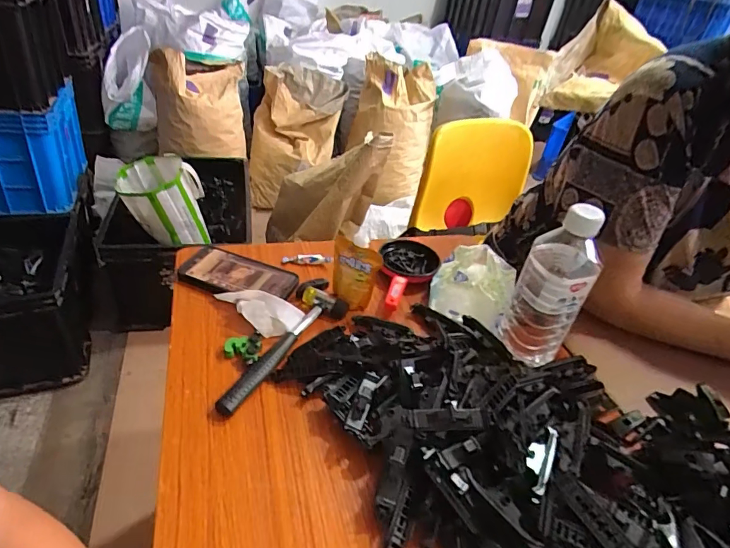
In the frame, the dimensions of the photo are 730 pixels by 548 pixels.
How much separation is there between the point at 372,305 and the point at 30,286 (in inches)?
42.21

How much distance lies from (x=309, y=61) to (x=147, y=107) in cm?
85.7

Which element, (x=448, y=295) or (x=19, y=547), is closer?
(x=19, y=547)

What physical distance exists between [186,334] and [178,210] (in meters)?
0.740

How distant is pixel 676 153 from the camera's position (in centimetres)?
53.2

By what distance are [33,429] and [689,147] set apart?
1459 mm

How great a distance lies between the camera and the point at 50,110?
4.045ft

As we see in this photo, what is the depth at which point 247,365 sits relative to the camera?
51.0cm

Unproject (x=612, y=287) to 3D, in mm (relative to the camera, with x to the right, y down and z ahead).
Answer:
(325, 18, 633)

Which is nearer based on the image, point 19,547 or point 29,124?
point 19,547

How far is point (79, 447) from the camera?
106.3 centimetres

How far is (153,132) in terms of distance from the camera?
2.125 m

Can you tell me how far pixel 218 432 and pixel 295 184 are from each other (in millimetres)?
1223

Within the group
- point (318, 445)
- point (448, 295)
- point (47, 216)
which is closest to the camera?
point (318, 445)

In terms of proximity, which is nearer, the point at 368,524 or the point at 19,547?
the point at 19,547

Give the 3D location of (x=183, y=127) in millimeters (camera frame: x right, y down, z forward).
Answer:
(-768, -620, 1811)

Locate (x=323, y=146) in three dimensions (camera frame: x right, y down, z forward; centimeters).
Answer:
(-20.2, -59.8, 208.0)

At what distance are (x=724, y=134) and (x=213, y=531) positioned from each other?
649 mm

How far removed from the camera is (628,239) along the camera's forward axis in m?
0.591

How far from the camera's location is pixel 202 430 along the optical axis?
1.428 feet

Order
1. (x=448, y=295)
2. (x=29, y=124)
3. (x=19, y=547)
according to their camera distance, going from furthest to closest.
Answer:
(x=29, y=124) > (x=448, y=295) > (x=19, y=547)

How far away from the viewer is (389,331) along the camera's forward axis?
22.72 inches

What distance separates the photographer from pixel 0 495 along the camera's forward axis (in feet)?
0.927
